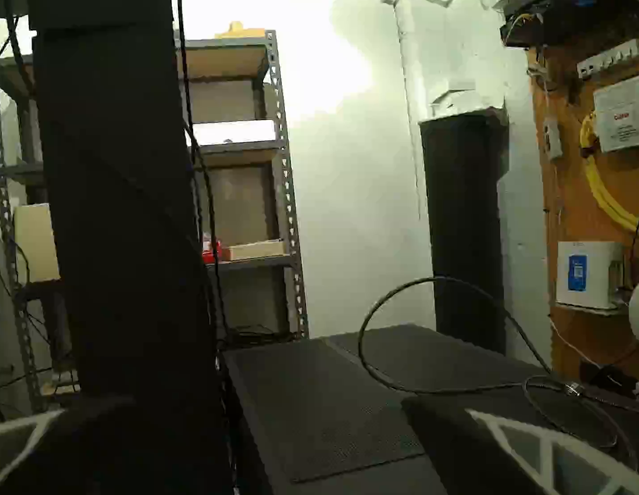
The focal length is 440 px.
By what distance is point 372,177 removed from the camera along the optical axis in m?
1.872

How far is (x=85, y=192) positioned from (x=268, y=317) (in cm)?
136.7

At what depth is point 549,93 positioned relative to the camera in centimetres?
142.9

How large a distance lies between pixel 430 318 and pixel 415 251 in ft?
1.006

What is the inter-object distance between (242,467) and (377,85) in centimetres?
175.5

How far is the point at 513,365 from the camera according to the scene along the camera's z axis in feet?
1.607

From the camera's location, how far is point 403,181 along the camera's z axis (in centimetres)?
191.2

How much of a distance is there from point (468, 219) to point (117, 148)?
152.8 centimetres

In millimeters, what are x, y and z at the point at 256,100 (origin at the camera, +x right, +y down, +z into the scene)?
(-240, -583, 1717)

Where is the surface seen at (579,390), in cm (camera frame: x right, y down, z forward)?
(24.7, 13.1, 39.5)

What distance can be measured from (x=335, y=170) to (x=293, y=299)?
23.64 inches

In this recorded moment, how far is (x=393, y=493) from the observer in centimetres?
26.5

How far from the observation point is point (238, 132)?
56.65 inches

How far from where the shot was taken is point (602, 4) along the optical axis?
1033 mm

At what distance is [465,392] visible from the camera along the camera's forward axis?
0.426 meters

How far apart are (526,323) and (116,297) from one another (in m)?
1.659

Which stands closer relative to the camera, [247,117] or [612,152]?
[612,152]

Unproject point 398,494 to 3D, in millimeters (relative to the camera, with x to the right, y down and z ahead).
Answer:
(53, 157, 263)

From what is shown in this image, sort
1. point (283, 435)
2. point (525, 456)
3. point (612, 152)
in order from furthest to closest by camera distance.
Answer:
1. point (612, 152)
2. point (283, 435)
3. point (525, 456)

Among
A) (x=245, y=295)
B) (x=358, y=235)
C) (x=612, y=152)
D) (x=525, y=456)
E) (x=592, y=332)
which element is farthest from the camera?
(x=358, y=235)

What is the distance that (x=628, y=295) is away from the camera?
3.928ft

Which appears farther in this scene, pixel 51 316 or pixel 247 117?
pixel 247 117
